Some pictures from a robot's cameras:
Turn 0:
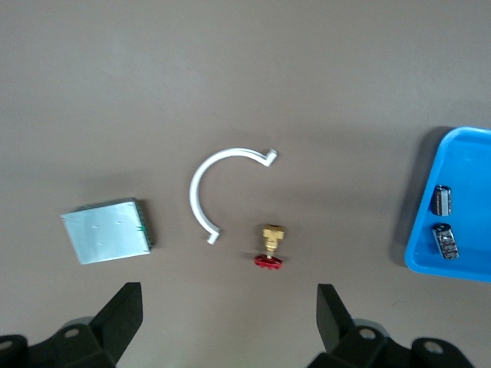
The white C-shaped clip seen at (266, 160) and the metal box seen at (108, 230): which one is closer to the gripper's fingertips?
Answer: The white C-shaped clip.
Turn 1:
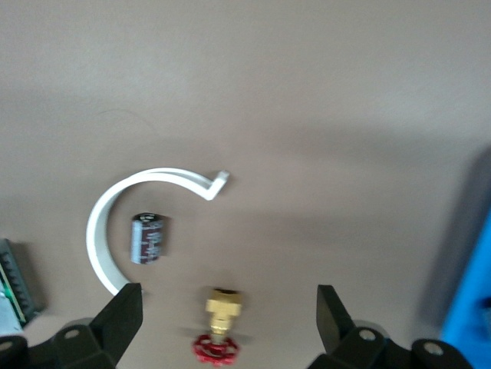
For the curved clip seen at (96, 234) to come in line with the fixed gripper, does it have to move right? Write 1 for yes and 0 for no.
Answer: 1
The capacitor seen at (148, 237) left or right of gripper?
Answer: Left.
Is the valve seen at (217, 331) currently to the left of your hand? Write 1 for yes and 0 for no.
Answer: 1
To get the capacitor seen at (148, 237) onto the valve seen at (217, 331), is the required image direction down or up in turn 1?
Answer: Down.
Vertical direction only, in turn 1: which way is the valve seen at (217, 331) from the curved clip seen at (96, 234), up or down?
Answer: Down.
